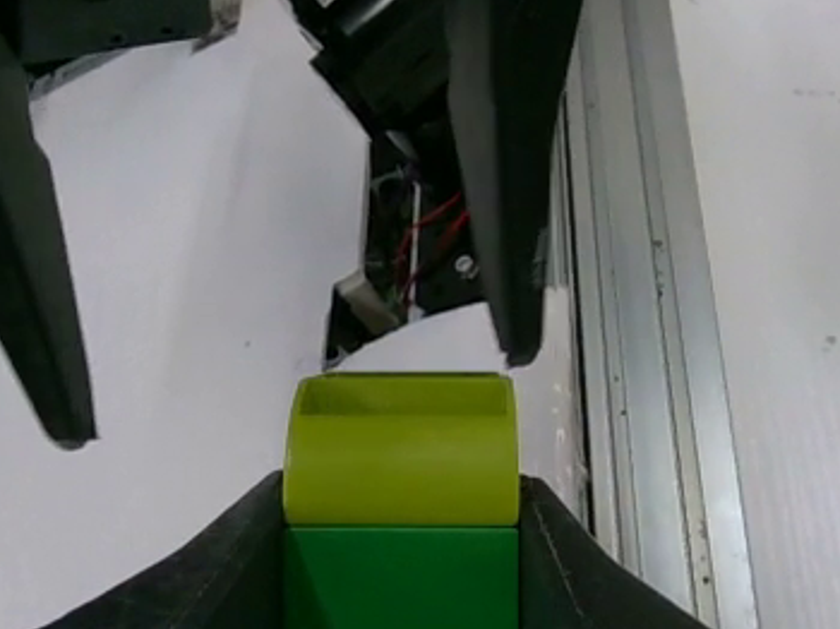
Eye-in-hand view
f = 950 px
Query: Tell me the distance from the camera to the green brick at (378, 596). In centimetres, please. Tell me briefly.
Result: About 12.6 centimetres.
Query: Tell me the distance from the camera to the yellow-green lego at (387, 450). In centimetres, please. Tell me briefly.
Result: About 12.8 centimetres.
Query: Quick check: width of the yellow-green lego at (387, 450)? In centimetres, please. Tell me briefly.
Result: Something like 3.1 centimetres.
